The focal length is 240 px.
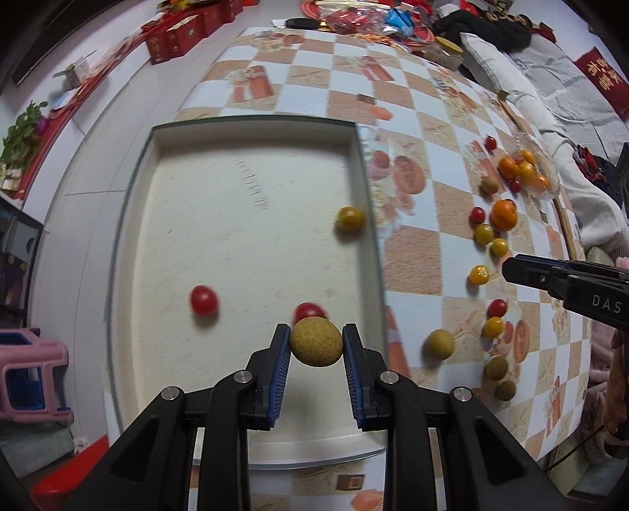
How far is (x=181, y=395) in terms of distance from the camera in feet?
0.203

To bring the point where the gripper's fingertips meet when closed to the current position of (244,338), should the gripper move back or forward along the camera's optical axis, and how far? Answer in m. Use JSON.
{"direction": "forward", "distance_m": 0.044}

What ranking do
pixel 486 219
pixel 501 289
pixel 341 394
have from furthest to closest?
1. pixel 486 219
2. pixel 501 289
3. pixel 341 394

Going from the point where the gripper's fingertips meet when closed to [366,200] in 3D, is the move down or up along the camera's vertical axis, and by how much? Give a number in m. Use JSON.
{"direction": "up", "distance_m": 0.090}

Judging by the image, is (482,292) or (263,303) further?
(482,292)

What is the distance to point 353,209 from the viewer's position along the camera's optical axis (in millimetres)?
195

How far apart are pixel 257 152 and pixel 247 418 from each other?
0.225 m

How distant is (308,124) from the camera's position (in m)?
0.207

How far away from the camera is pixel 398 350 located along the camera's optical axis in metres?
0.192

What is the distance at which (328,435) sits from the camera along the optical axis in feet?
0.542

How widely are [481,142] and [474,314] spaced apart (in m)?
0.280

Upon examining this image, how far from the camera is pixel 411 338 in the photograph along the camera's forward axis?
0.196m

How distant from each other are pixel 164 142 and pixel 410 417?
287 mm

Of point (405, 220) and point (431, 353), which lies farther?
point (405, 220)

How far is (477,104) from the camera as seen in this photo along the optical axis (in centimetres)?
32.0

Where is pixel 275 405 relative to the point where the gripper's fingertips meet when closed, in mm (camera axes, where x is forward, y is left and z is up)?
(-61, 13, -10)

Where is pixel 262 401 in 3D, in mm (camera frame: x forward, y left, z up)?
(67, 17, -42)

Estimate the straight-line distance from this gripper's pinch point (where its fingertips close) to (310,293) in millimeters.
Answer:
62

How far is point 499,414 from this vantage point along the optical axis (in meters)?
0.184

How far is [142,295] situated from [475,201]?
0.371 m

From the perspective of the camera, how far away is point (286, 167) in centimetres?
21.5

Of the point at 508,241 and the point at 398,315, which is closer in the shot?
the point at 398,315

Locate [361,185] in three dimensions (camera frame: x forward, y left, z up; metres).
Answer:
(0.201, -0.038, 0.072)

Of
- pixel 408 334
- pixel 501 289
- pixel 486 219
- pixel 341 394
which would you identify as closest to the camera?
pixel 341 394

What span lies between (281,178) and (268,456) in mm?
235

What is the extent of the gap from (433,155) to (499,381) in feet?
0.928

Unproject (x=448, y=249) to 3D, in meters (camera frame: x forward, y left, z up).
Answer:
(0.223, -0.135, 0.019)
